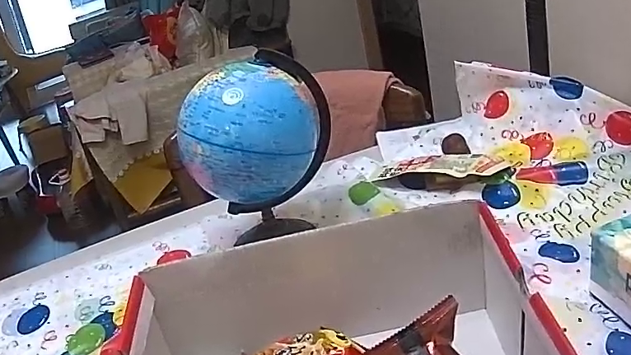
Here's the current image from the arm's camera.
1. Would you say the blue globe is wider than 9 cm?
Yep
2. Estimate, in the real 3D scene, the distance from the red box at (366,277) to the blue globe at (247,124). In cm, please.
17.2 cm
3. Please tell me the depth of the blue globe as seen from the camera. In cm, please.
53.7 cm
